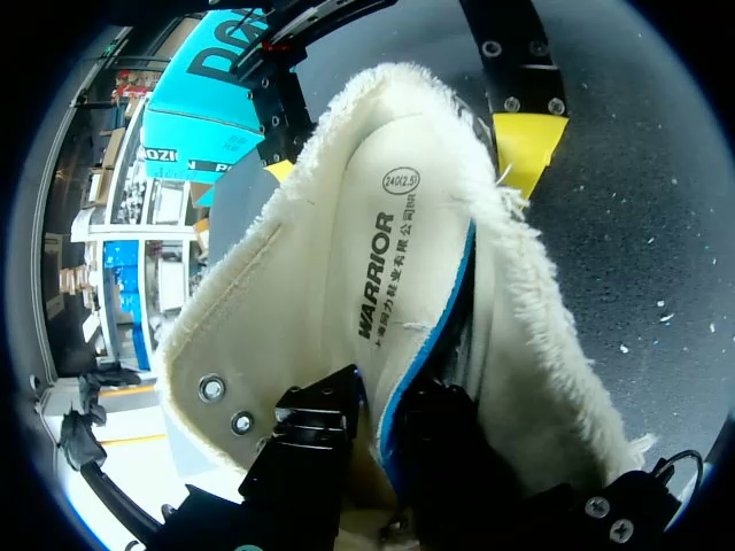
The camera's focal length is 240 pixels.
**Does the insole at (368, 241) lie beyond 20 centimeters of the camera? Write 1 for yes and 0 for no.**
0

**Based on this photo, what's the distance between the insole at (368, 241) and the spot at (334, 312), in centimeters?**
About 3.4 centimeters.

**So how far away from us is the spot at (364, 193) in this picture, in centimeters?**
About 9.8 centimeters.

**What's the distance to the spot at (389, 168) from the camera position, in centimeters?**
About 9.2 centimeters.

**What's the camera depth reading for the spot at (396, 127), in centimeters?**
About 9.1 centimeters.

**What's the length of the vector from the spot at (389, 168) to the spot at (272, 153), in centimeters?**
About 5.4 centimeters.

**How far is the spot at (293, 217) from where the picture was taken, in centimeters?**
About 8.7 centimeters.

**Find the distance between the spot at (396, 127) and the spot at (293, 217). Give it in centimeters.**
About 5.9 centimeters.

